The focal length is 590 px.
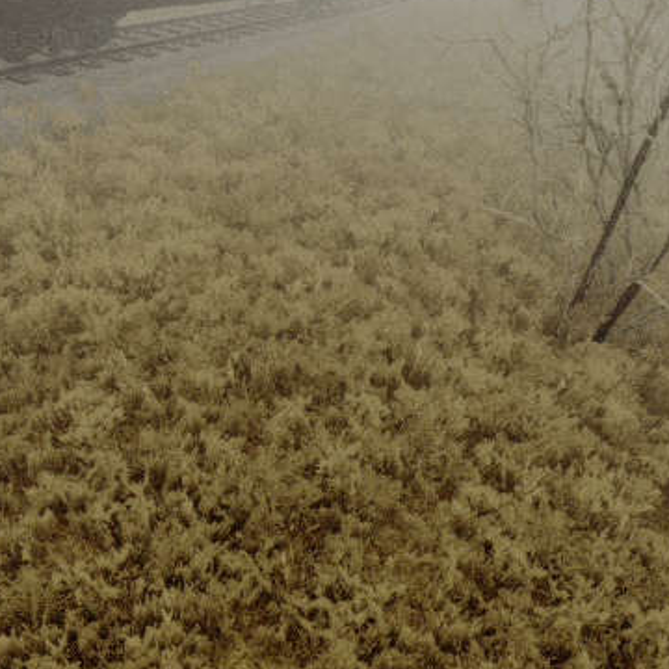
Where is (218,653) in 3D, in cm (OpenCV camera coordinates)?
(-87, 238, 424)

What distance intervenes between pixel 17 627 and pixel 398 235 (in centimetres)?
786

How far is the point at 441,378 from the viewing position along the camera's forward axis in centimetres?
694

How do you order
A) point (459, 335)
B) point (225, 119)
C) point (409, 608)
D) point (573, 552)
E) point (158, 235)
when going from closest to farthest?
1. point (409, 608)
2. point (573, 552)
3. point (459, 335)
4. point (158, 235)
5. point (225, 119)

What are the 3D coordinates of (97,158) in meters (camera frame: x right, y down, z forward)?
(-4.24, -3.09, 10.72)

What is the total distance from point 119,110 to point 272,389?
8.30 metres

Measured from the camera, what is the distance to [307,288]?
8375 millimetres

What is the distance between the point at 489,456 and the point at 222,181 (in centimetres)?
717

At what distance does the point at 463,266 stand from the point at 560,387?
290cm

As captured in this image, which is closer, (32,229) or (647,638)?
(647,638)

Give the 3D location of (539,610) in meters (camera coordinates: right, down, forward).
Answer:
(1.55, 2.11, 4.42)

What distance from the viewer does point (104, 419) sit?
5541 mm

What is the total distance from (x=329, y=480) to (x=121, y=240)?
17.0 feet

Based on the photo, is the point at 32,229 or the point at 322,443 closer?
the point at 322,443

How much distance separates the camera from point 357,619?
408cm

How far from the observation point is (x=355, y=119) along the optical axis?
50.8ft

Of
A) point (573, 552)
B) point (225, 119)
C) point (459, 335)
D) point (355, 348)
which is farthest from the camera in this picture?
point (225, 119)

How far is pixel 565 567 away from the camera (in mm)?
4883

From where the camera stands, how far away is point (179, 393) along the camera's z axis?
20.5 ft

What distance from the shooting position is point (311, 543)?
16.9 feet

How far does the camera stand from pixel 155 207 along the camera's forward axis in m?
8.89

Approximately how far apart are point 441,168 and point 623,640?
9767 millimetres

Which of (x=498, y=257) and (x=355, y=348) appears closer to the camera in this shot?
(x=355, y=348)
